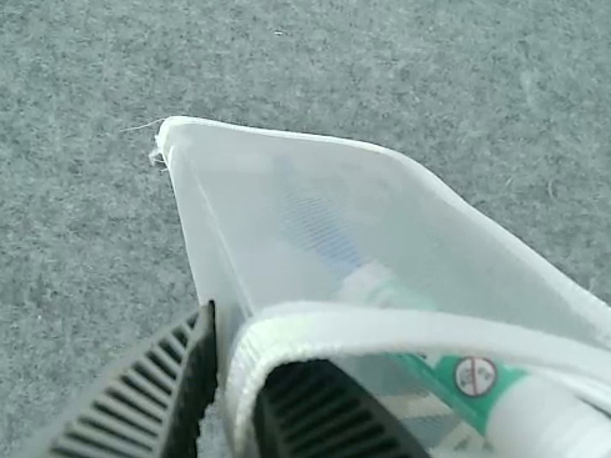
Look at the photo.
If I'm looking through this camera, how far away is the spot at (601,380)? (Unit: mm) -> It's 120 mm away.
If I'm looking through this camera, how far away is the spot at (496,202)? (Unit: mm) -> It's 363 mm away.
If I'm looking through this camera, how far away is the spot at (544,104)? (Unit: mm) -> It's 409 mm away.
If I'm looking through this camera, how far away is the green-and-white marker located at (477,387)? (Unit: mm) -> It's 129 mm away.
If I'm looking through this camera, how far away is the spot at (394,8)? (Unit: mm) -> It's 430 mm away.
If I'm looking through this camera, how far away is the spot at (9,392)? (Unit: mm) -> It's 264 mm away.
